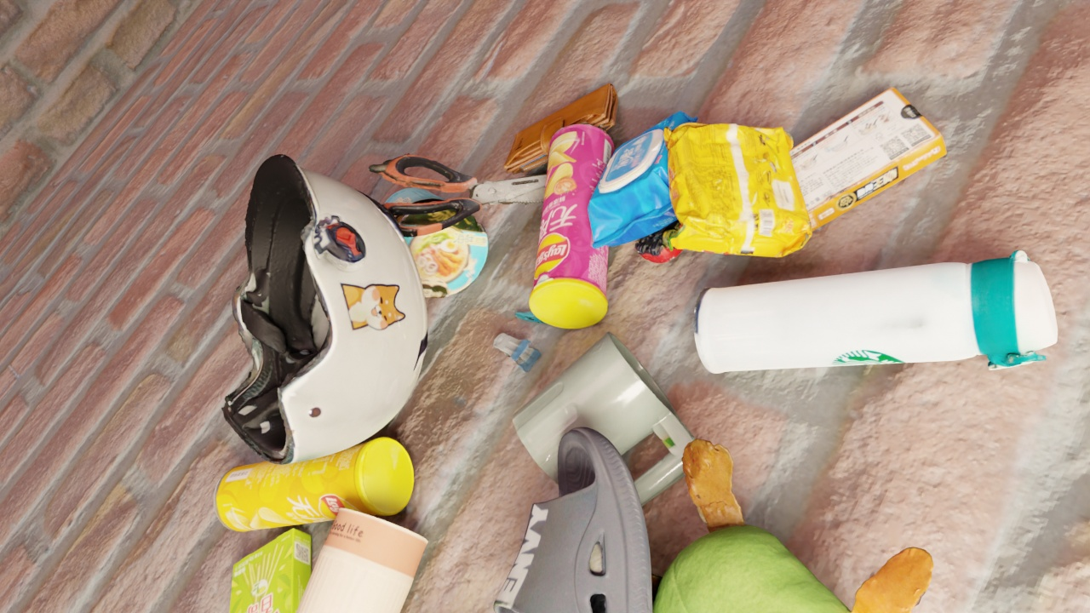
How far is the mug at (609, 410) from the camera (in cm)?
60.9
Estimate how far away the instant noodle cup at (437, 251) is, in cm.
88.0
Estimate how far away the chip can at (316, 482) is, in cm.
76.6
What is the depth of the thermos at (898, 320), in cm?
54.1
